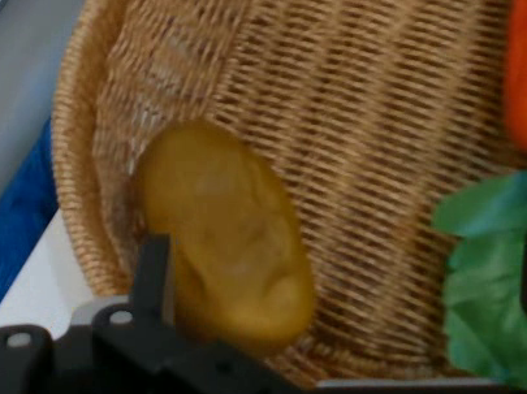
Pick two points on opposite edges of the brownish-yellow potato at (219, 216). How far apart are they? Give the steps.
Physical span ≈ 8.8 cm
Opposite edges: (190, 123), (264, 354)
Span in pixels = √((264 - 190)² + (354 - 123)²) = 243 px
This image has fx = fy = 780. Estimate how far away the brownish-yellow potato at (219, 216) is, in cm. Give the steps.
Depth = focal length · physical span / span in pixels = 780 · 8.8 / 243 = 28.2 cm
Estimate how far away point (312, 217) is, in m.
0.33
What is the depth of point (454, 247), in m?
0.32
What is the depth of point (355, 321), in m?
0.32
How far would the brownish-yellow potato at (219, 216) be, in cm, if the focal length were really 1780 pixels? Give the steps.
Depth = focal length · physical span / span in pixels = 1780 · 8.8 / 243 = 64.5 cm
